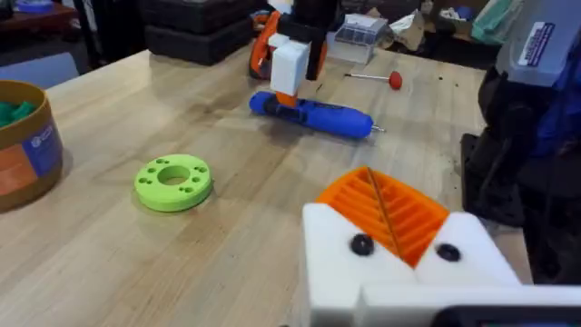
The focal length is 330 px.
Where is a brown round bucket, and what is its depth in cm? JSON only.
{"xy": [31, 145], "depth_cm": 34.2}
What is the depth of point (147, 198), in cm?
36.7
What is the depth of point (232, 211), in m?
0.39
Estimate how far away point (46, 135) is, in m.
0.36
